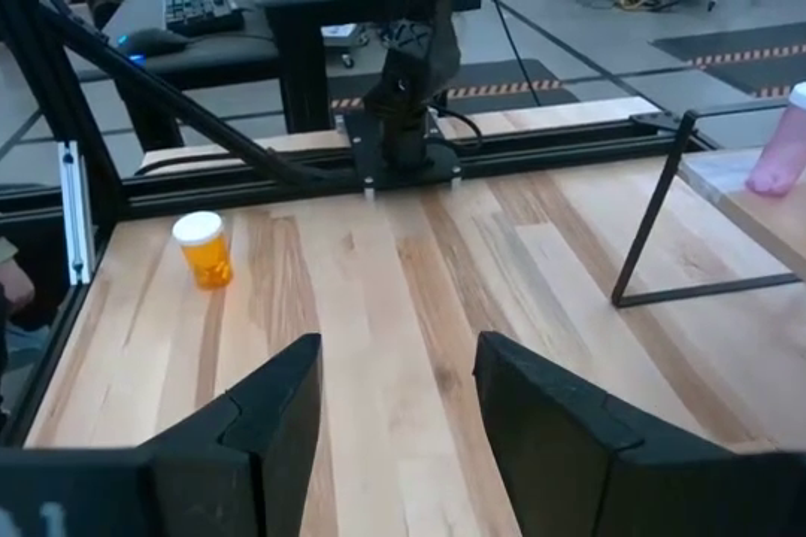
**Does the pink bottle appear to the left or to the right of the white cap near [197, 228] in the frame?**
right

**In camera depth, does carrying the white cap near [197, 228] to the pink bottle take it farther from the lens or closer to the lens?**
closer

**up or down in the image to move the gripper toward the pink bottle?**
up

